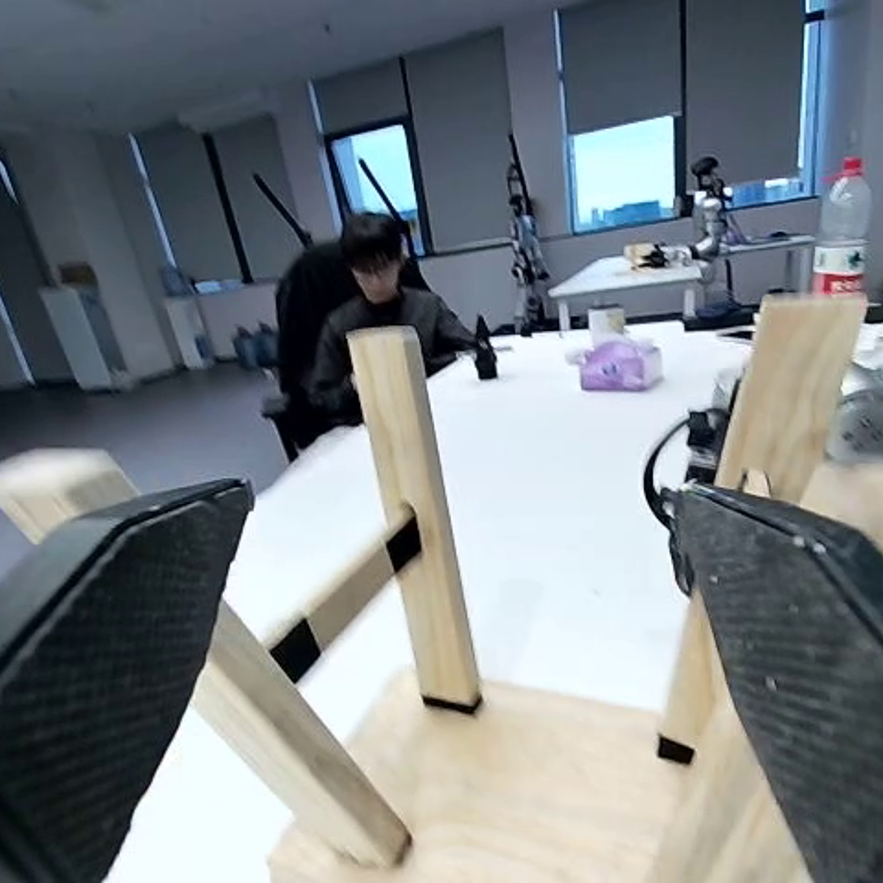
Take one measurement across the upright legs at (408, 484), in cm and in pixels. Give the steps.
Real size ≈ 21.7 cm
Opposite edges: (381, 329), (448, 706)
Size in pixels = √((448 - 381)² + (706 - 329)²) = 383 px
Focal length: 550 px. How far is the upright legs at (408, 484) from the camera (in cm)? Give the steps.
Depth = focal length · real size / size in pixels = 550 · 21.7 / 383 = 31.2 cm
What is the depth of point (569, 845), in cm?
24.8
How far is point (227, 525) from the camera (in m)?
0.09
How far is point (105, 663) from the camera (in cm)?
6.3
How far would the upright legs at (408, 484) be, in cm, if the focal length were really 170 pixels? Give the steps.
Depth = focal length · real size / size in pixels = 170 · 21.7 / 383 = 9.6 cm
